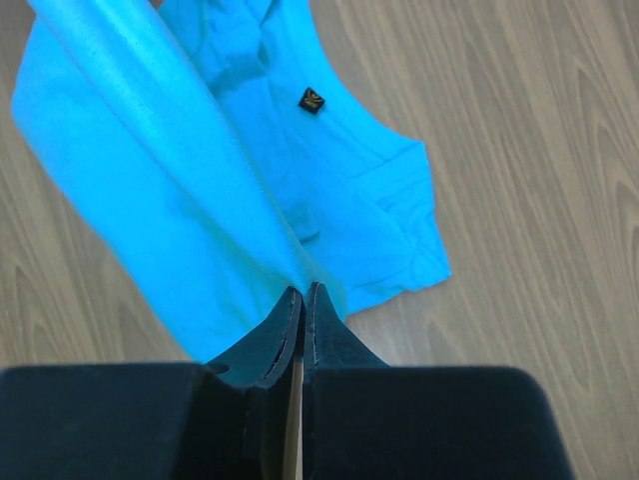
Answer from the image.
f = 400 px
Q1. Find which of point <143, 124> and point <405, 272> lies farther from the camera. Format: JSON
A1. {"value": "point <405, 272>"}

Q2. At what distance from the camera does point <500, 45> appear (centimetres)? Format: JSON
A2. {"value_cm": 29.7}

Q3. Give me the depth of point <337, 350>. Give it in centimetres. Format: JSON
A3. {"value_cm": 8.4}

Q4. Depth ordering question: point <163, 252> in front of point <565, 434> relative to the camera? Format: JSON
A4. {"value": true}

Q5. Let me know the depth of point <356, 29>. Give it in centimetres. Format: JSON
A5. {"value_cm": 29.6}

